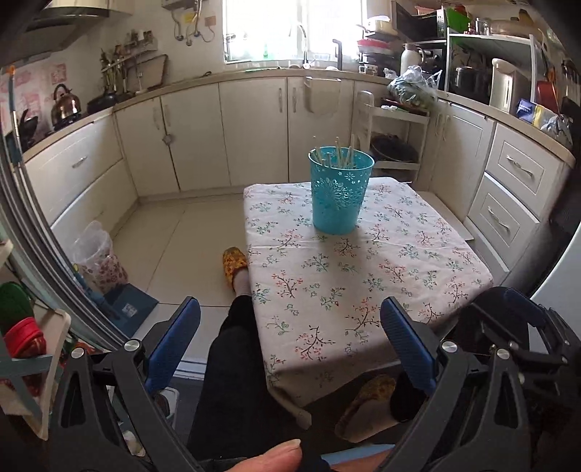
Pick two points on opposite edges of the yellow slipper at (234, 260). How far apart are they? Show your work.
Actual span ≈ 11.7 cm
Endpoints: (224, 275), (241, 251)
Apparent span = √((241 - 224)² + (275 - 251)²) = 29 px
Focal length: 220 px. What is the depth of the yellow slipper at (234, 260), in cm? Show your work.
Distance from the camera = focal length × actual span / apparent span = 220 × 11.7 / 29 = 88.8 cm
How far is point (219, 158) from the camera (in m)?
1.239
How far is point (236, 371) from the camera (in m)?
0.283
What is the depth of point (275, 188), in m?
0.619
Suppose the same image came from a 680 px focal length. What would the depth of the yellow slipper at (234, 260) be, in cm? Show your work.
Distance from the camera = focal length × actual span / apparent span = 680 × 11.7 / 29 = 274.3 cm
